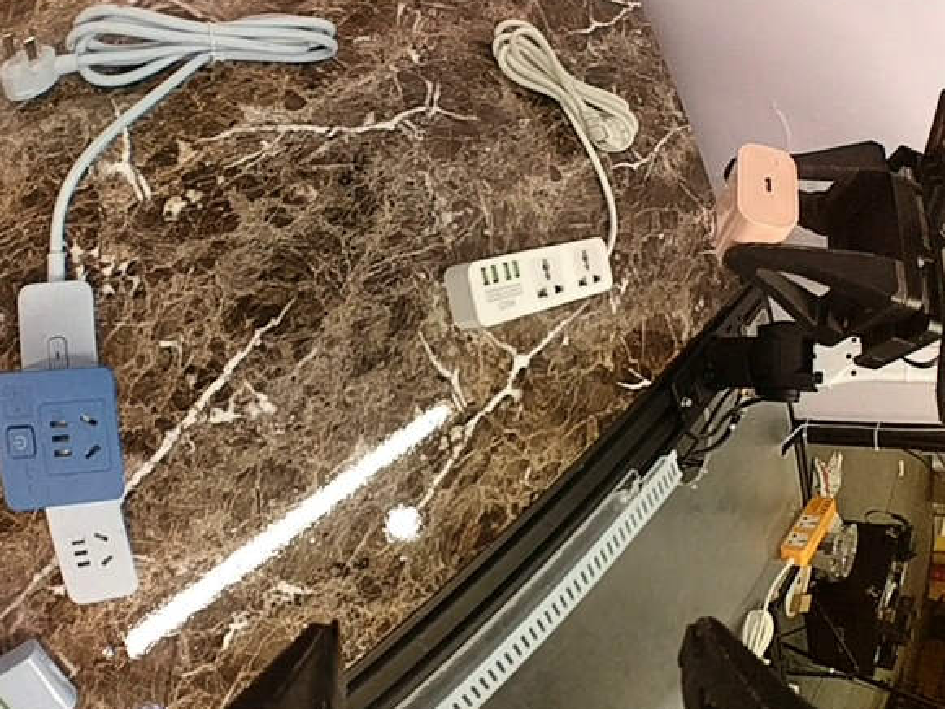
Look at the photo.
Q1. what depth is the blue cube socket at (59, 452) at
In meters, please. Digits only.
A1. 0.183

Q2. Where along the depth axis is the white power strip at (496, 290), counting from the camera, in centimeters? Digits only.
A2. 41.0

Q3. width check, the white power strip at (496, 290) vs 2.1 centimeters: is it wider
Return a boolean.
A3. True

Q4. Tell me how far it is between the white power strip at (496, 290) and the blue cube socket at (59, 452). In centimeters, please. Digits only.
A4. 30.5

